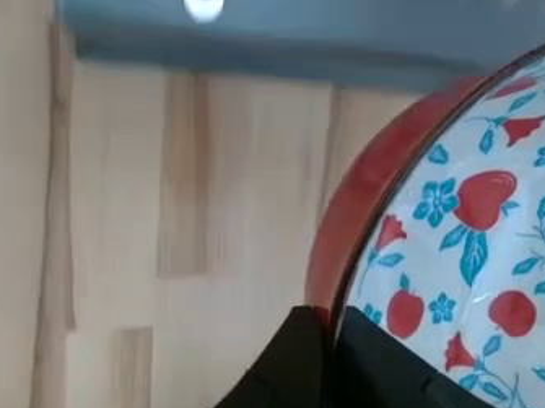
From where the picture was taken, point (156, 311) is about 0.291m away.
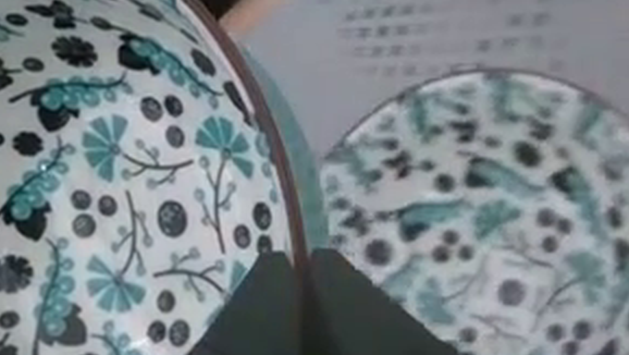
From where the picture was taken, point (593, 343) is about 0.221m away.
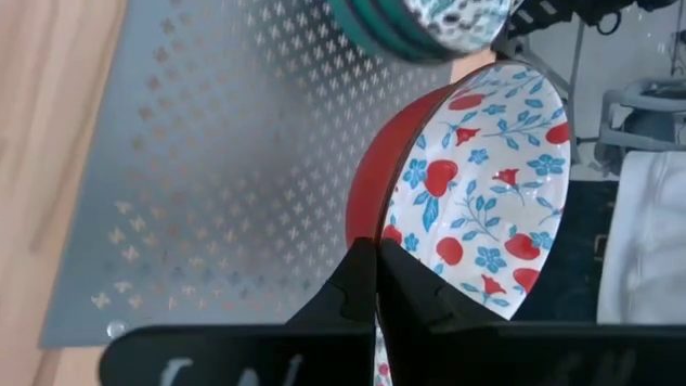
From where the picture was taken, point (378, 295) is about 0.087m away.
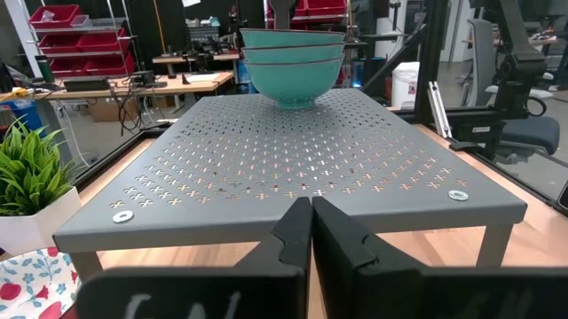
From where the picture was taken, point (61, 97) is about 2.022m away.
